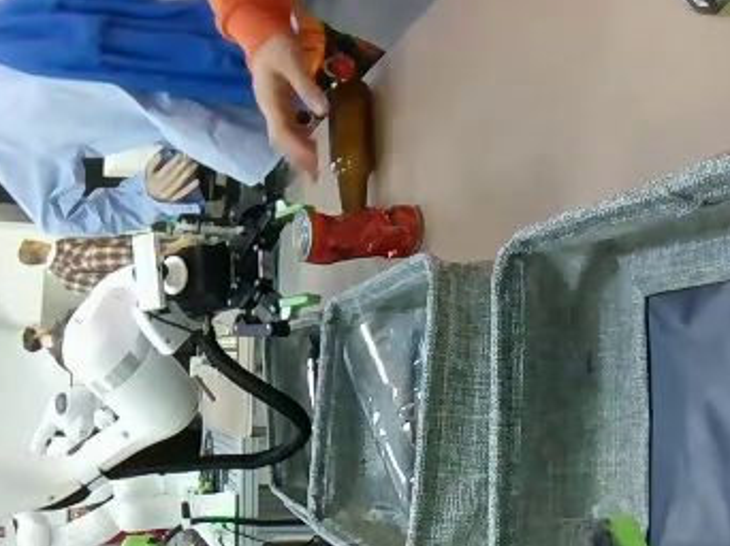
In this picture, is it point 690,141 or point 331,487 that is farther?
point 331,487

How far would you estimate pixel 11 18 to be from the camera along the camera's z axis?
46.35 inches

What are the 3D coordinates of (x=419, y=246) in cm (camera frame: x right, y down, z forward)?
(5.4, -2.7, 77.1)

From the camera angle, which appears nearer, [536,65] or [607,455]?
[607,455]

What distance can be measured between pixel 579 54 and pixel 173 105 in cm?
84.2

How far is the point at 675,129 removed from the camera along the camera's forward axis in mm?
417

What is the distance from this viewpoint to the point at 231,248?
2.638 feet

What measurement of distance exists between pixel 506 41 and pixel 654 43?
0.646 feet

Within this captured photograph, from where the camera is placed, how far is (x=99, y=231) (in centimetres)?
140.7

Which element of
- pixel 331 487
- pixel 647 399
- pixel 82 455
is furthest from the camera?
pixel 82 455

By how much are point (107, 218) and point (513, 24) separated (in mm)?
980

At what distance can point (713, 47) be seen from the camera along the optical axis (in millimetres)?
385

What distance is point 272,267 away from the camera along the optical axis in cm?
81.1

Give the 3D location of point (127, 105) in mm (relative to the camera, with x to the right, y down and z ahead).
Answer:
(-388, -279, 1210)

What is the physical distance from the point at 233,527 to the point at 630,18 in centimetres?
207.2

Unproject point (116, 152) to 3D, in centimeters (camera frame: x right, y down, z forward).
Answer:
(-43.2, -21.5, 129.2)

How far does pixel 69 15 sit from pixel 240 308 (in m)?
0.680

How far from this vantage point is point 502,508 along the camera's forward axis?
402 millimetres

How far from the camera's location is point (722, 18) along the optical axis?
14.88 inches

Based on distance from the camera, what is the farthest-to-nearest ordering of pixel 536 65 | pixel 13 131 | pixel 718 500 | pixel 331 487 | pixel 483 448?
1. pixel 13 131
2. pixel 331 487
3. pixel 536 65
4. pixel 483 448
5. pixel 718 500

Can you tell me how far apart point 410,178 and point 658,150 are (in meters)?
0.393

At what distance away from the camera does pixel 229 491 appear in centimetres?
230.7

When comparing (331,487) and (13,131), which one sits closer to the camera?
(331,487)
